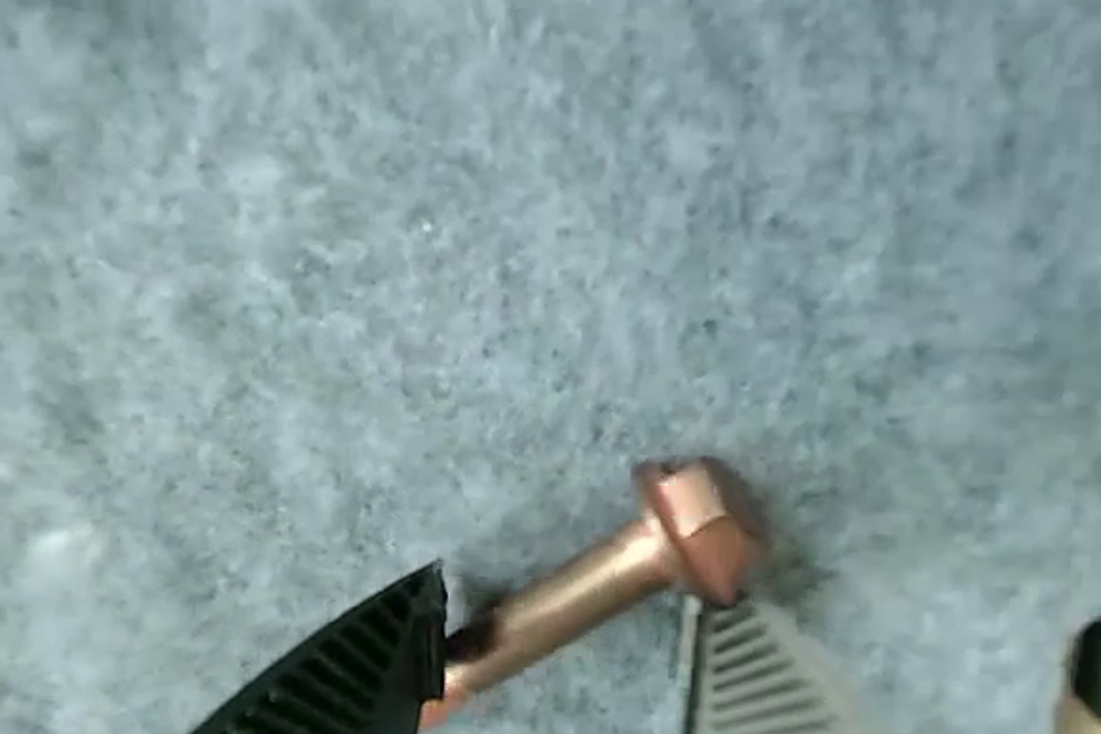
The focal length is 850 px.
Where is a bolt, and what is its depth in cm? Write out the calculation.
Pixel: (589, 585)
Edge pixels: (456, 630), (753, 506)
Span in the image = sqrt((753 - 456)**2 + (630 - 506)**2) = 322 px
Actual span ~ 4.5 cm
Depth = focal length * actual span / span in the image = 850 * 4.5 / 322 = 11.9 cm
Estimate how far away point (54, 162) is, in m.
0.11
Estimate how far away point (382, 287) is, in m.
0.11
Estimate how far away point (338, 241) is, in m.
0.11
